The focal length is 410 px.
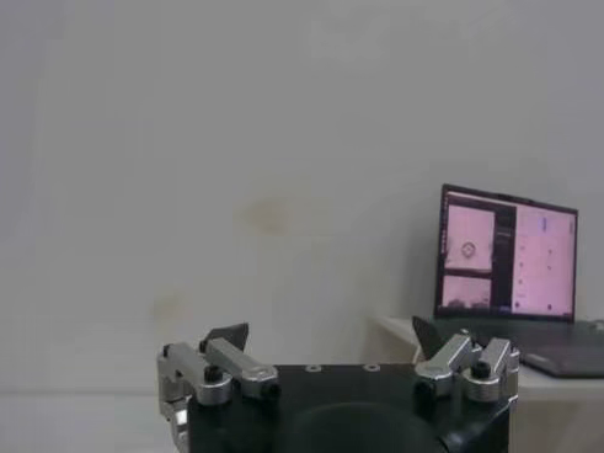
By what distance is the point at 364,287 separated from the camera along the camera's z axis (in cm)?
80.0

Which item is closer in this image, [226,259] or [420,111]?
[226,259]

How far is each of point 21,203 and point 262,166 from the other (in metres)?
0.39

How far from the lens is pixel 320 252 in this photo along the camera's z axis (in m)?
0.78

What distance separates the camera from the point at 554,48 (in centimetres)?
92.9

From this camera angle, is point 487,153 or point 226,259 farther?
point 487,153

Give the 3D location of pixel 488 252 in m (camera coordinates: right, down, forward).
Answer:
(0.368, 0.052, 0.782)

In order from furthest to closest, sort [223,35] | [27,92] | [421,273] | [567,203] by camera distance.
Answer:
[567,203] > [421,273] > [223,35] > [27,92]

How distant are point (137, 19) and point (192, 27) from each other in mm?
92

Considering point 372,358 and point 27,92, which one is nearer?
point 27,92

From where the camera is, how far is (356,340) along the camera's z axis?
31.11 inches

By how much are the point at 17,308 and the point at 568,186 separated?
114.1cm

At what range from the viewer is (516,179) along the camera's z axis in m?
0.90

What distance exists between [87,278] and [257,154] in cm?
35.9

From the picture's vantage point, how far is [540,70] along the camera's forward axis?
91.9 cm

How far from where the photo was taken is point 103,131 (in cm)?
69.0

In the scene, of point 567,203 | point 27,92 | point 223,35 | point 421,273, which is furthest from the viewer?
point 567,203

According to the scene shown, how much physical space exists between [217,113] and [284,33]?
0.20 meters

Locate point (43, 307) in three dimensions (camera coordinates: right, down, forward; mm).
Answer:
(-414, 129, 655)

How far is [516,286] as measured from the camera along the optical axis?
2.611 feet

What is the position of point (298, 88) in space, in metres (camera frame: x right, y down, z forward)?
(-0.006, -0.263, 0.778)

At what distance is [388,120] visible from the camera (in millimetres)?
824

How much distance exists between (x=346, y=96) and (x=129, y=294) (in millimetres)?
543
